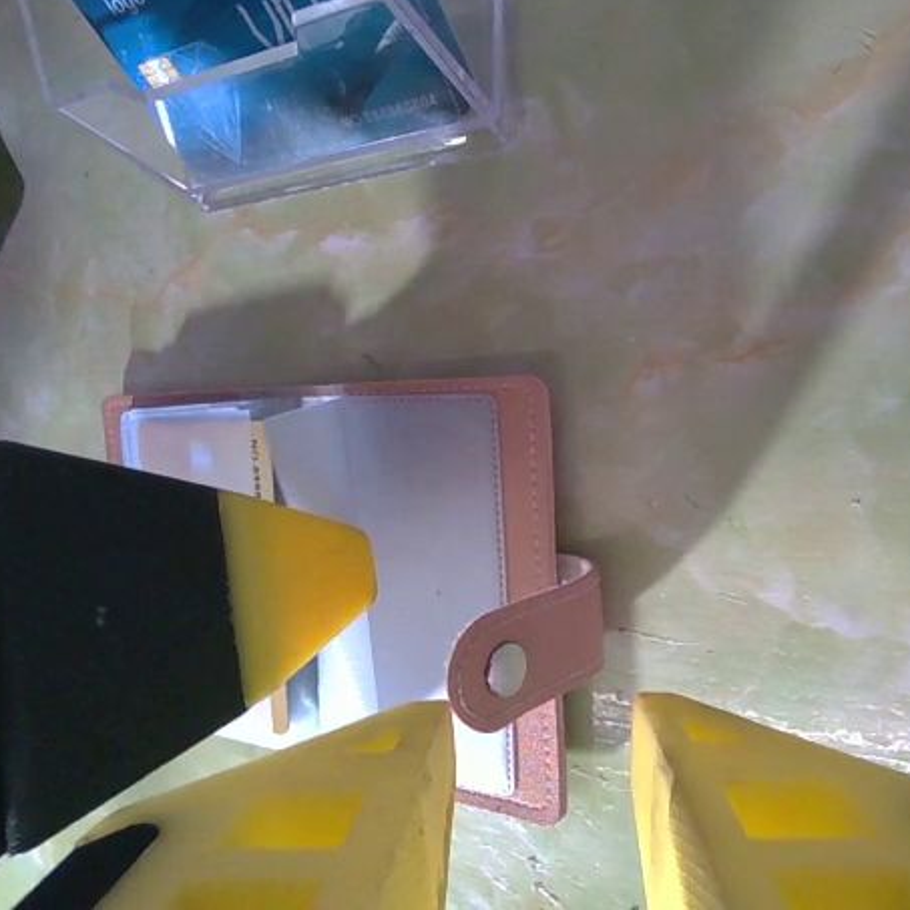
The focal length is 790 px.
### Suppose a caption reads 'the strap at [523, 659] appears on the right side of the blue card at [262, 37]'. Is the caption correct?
Yes.

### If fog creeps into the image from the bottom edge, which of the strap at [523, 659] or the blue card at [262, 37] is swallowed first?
The strap.

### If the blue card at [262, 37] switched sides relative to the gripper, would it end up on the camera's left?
No.

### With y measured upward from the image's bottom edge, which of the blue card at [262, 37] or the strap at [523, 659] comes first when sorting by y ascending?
The strap.

